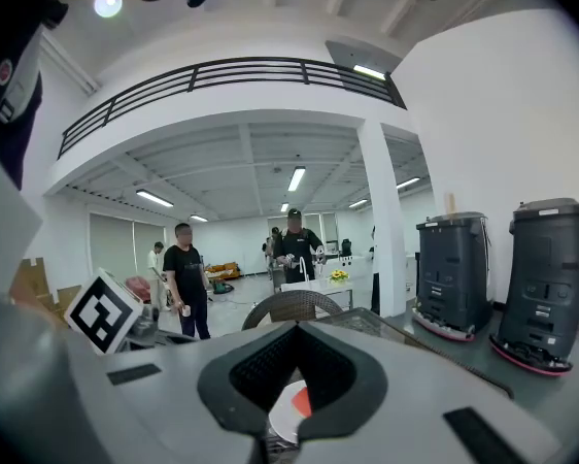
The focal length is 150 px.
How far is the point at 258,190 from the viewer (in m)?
3.875

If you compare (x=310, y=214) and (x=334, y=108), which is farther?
(x=310, y=214)

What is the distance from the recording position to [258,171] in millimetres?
3108

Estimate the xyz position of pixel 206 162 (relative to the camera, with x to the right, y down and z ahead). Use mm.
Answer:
(-1436, -1214, 2444)

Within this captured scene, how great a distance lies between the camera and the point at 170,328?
2.091 metres

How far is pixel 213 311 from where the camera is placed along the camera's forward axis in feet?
9.375

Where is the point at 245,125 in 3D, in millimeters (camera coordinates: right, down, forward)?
(-520, -1249, 1621)

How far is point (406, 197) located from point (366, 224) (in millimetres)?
1633

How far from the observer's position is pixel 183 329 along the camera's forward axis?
131.6 centimetres

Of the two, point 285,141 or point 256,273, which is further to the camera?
point 256,273

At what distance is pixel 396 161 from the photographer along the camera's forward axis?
9.586 ft

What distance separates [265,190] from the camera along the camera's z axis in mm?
4227

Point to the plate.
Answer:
(282, 416)

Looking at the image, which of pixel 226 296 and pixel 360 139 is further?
pixel 226 296

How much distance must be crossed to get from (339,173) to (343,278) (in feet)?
8.876

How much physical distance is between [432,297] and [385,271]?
543mm

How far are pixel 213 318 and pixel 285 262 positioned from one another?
2.089 meters

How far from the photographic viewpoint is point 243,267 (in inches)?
191.27
